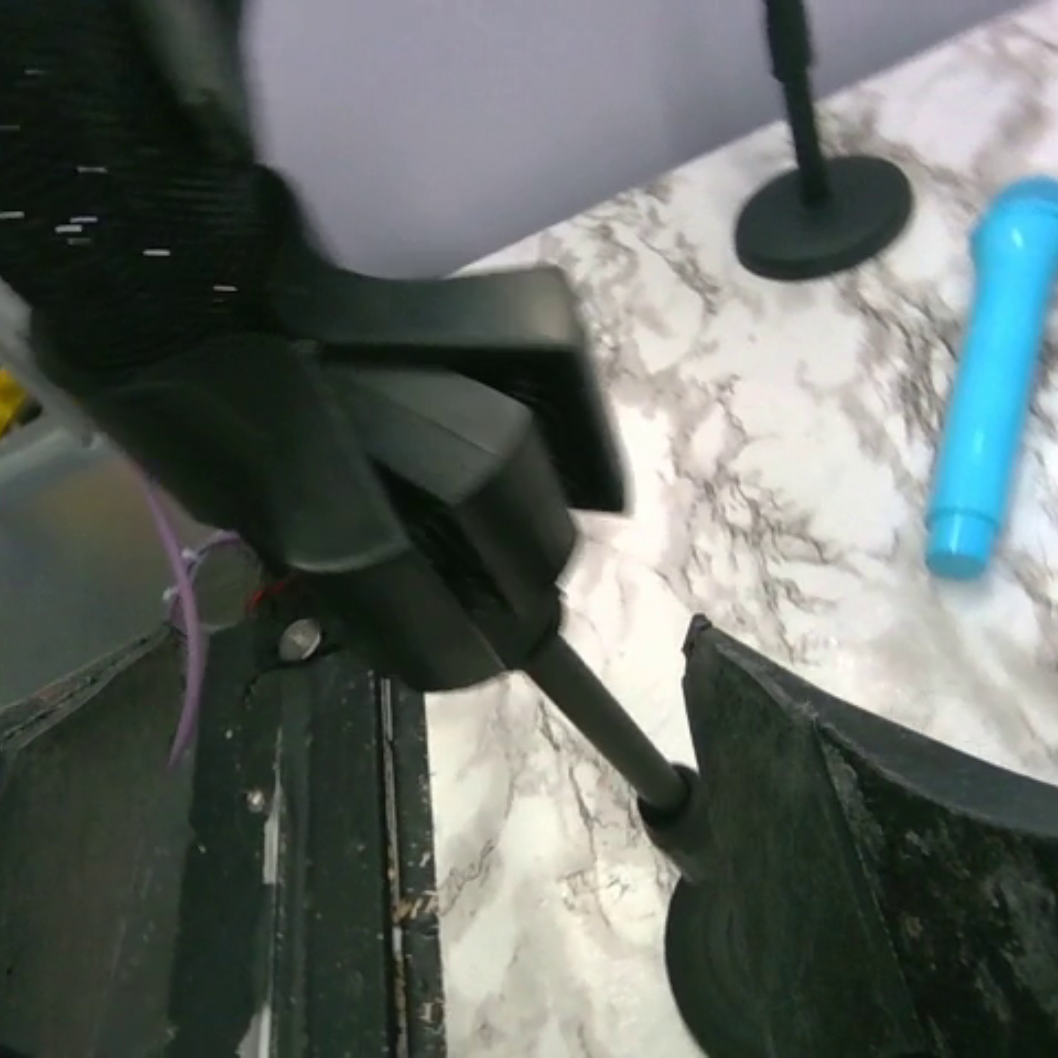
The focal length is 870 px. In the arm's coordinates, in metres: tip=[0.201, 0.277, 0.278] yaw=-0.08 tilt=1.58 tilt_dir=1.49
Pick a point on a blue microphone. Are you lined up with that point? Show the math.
Blue microphone: at (1026, 232)
Where the gripper would land if it went straight down: (431, 648)
Offset right in the picture ≈ 0.226 m
Offset up in the picture ≈ 0.315 m
Picture right, in the arm's axes = (cos(yaw), sin(yaw)) = (cos(-0.08), sin(-0.08)) = (0.997, -0.080)
Picture up, in the arm's axes = (-sin(yaw), cos(yaw)) = (0.080, 0.997)
Move = offset right × picture right + offset up × picture up = 0.226 × (0.997, -0.080) + 0.315 × (0.080, 0.997) = (0.251, 0.296) m
Target = tip + move = (0.201, 0.277) + (0.251, 0.296) = (0.452, 0.573) m
Length of the move = √(0.251² + 0.296²) = 0.388 m
Lined up (within 0.02 m)? 0.388 ≥ 0.02, so no
